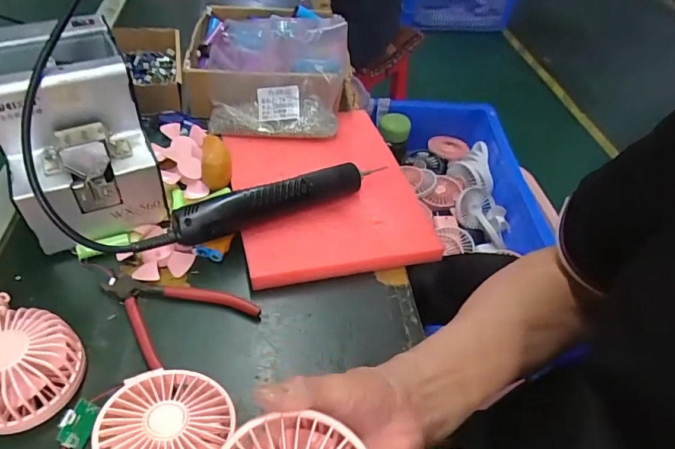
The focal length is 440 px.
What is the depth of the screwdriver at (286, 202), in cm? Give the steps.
Edges: (174, 232), (381, 168)
Real span across the line of sight ≈ 22.0 cm
Apparent span = √((381 - 174)² + (232 - 168)²) = 217 px
Distance from the camera = focal length × real span / apparent span = 440 × 22.0 / 217 = 44.6 cm
